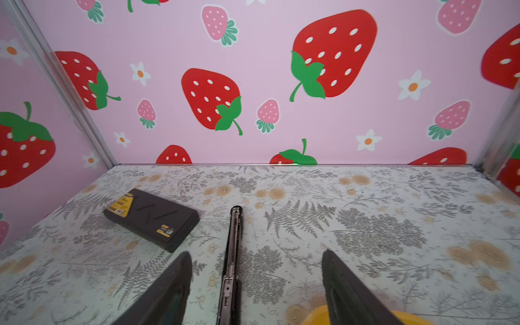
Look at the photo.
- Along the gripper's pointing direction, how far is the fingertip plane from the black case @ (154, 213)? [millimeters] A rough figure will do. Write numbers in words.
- Two hundred sixty-five millimetres.
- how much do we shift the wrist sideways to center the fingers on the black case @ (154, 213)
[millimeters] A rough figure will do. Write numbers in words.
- Left: two hundred thirty-five millimetres.
